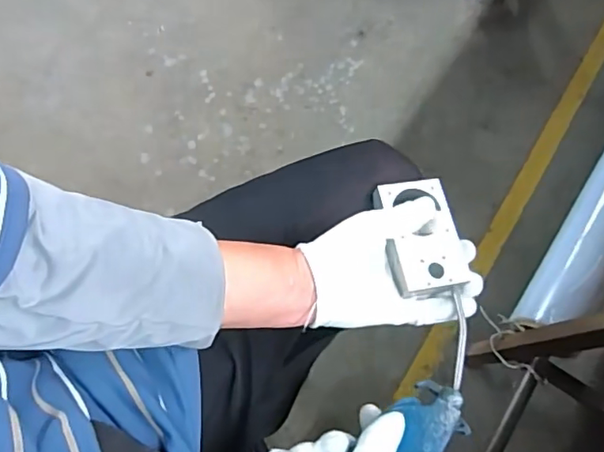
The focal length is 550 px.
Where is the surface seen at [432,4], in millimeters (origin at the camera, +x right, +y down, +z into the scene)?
(285, -484, 1198)

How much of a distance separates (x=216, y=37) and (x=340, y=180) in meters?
0.771

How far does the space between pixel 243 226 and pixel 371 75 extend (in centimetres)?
76.9

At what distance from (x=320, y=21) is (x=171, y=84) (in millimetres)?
357

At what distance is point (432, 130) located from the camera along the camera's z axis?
1.121 m

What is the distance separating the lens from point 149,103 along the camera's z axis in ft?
3.764

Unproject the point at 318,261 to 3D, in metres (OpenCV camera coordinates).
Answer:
(0.014, 0.029, 0.449)

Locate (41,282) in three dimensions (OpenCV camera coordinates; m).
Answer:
(-0.151, 0.033, 0.318)

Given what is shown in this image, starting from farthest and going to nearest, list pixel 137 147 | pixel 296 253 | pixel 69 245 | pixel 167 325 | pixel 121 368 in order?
pixel 137 147 → pixel 296 253 → pixel 121 368 → pixel 167 325 → pixel 69 245

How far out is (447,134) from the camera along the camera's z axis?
1.115 m

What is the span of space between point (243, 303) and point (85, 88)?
0.931m

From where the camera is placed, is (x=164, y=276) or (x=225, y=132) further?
(x=225, y=132)

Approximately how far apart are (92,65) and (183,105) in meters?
0.229

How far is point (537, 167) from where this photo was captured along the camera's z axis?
3.502ft

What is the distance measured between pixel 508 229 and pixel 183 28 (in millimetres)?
787

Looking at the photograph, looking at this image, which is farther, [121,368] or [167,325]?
[121,368]

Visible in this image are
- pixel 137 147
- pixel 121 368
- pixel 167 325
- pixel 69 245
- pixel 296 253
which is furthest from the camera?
pixel 137 147

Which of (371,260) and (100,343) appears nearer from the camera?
(100,343)

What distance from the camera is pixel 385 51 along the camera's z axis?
116.0cm

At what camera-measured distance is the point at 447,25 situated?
1.161 meters

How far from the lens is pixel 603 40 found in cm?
111.8

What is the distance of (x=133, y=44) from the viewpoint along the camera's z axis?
3.883 ft

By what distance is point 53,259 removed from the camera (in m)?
0.317
